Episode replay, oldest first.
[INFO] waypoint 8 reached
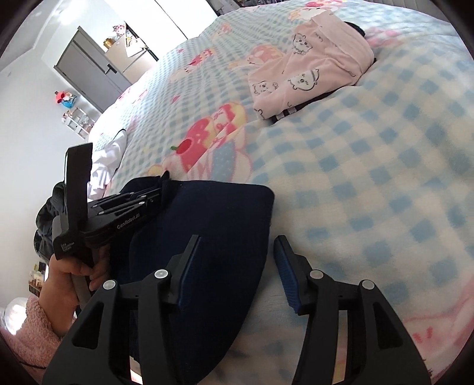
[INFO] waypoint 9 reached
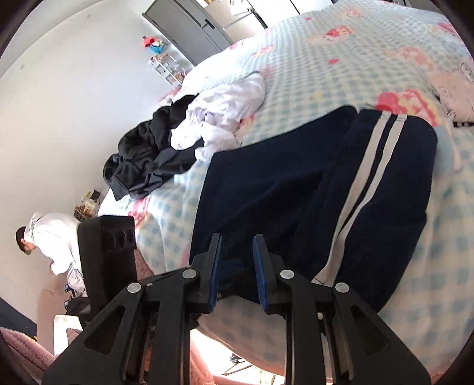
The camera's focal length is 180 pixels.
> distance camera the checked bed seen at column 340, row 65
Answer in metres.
approximately 0.291 m
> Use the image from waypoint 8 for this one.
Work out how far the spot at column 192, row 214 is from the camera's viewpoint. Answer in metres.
approximately 0.155 m
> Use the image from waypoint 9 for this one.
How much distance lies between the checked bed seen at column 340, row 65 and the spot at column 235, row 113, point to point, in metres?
approximately 0.285 m
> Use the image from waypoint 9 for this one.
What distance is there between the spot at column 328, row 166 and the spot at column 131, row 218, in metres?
approximately 0.192 m
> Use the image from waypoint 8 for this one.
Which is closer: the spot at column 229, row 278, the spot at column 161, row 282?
the spot at column 161, row 282
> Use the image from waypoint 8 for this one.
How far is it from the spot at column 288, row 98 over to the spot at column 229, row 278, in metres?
approximately 0.198 m
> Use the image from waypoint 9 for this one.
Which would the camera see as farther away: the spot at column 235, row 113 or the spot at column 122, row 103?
the spot at column 122, row 103
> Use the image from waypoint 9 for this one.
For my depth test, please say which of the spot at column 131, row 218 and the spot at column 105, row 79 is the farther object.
the spot at column 105, row 79
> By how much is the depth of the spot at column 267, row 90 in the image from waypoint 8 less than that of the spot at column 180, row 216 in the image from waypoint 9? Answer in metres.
0.084 m
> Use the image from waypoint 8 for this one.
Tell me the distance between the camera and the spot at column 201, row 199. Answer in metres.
approximately 0.159 m
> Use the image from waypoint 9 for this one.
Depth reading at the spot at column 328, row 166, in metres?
approximately 0.178 m
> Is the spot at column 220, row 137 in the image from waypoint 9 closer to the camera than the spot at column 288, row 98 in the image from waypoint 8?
no
